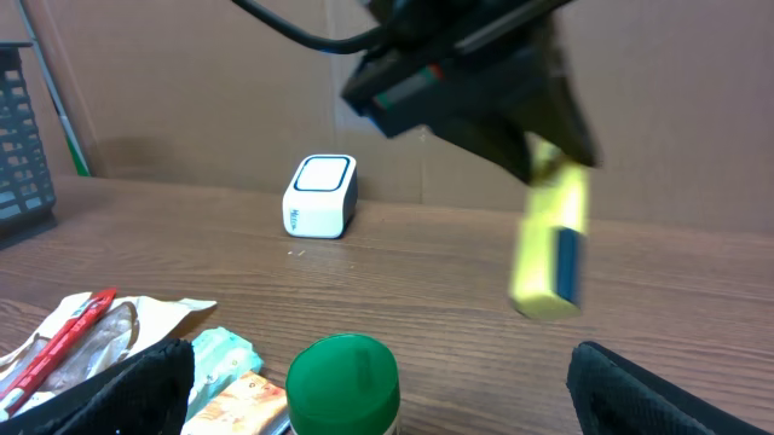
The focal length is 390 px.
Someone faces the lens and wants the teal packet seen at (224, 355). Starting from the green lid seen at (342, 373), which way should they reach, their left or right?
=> Right
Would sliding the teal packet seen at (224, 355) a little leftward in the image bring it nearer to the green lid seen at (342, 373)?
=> No
